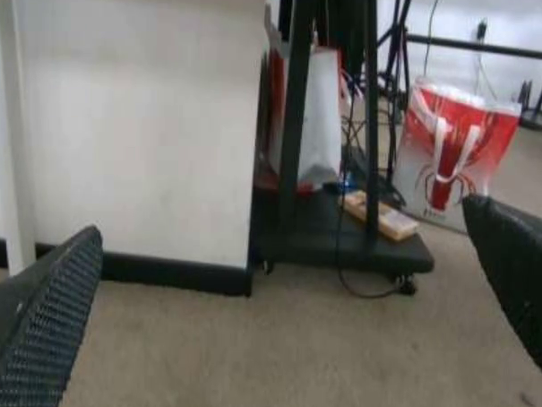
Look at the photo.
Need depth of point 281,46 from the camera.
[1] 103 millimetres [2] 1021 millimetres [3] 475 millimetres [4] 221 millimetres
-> 2
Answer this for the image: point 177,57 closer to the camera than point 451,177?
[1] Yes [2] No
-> 1
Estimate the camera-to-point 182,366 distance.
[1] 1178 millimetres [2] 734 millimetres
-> 2
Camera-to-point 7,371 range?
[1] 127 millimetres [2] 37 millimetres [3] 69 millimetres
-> 3
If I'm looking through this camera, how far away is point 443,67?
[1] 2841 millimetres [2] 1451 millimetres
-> 1
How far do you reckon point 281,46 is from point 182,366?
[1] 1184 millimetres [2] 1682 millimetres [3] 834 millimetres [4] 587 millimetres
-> 4
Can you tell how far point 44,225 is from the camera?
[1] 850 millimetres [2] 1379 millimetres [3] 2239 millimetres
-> 1
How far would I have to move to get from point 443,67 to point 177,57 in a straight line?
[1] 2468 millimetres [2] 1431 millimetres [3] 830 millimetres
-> 1
